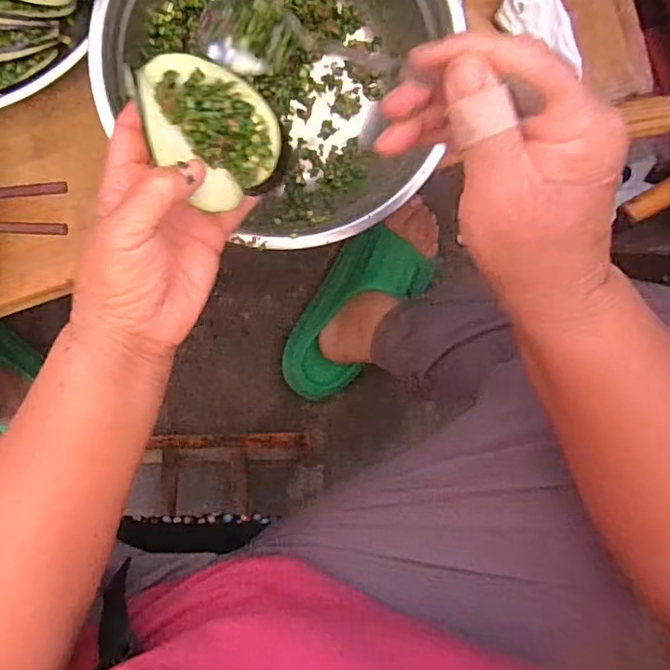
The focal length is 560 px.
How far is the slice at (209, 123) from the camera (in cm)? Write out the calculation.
Opposite edges: (146, 63), (264, 186)
True span ≈ 9.7 cm
Span in pixels = √((264 − 146)² + (186 − 63)²) = 170 px
Depth = focal length × true span / span in pixels = 560 × 9.7 / 170 = 32.0 cm
